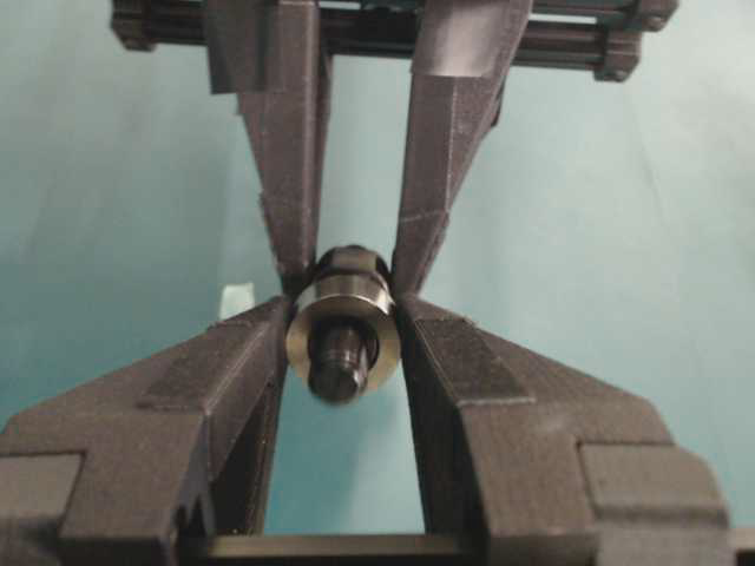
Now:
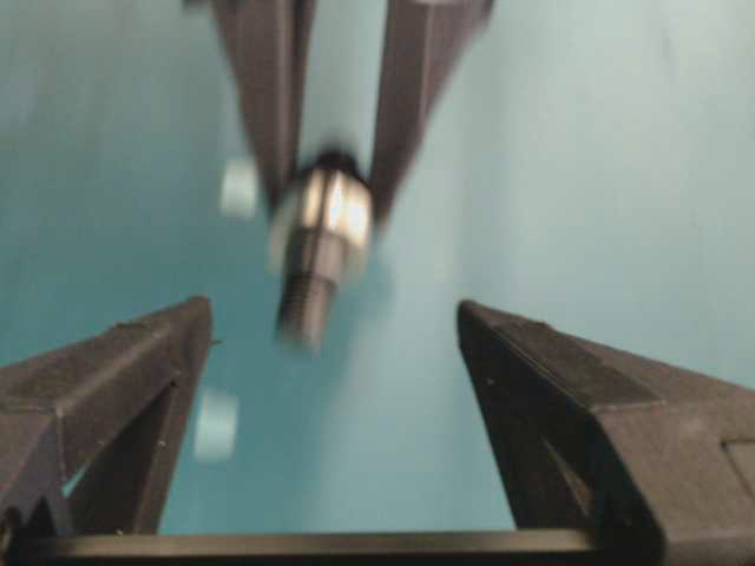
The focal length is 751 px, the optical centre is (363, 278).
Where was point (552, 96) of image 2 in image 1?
[544, 240]
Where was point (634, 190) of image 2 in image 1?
[634, 331]
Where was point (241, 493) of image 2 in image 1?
out of view
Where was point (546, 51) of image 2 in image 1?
[534, 198]
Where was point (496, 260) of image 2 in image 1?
hidden
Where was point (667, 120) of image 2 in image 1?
[658, 263]
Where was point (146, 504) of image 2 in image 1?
on the gripper
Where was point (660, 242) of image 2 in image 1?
[666, 383]
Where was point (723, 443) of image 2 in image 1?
on the gripper
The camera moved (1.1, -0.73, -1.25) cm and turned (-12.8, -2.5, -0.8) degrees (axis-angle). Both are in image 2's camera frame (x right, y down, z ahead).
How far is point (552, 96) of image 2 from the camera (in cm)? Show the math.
Match in image 1: (544, 240)
Lens distortion: small
Corrected for the turn = (544, 240) rotated by (12.8, 2.5, 0.8) degrees = (588, 68)
Shift in x = 588 − 552 = 36 px
Pixels from centre = 588 − 363 = 225 px
Depth = (focal length × move right − pixels from centre × move ahead) ÷ shift = (751 × 1.1 − 225 × (-1.25)) ÷ 36 = (826.1 − (-281.25)) ÷ 36 = 1107.35 ÷ 36 = 30.8 cm
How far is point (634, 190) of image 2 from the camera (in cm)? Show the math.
Match in image 1: (634, 331)
Lens distortion: small
Corrected for the turn = (634, 331) rotated by (12.8, 2.5, 0.8) degrees = (675, 166)
Shift in x = 675 − 634 = 41 px
Pixels from centre = 675 − 363 = 312 px
Depth = (focal length × move right − pixels from centre × move ahead) ÷ shift = (751 × 1.1 − 312 × (-1.25)) ÷ 41 = (826.1 − (-390)) ÷ 41 = 1216.1 ÷ 41 = 29.7 cm
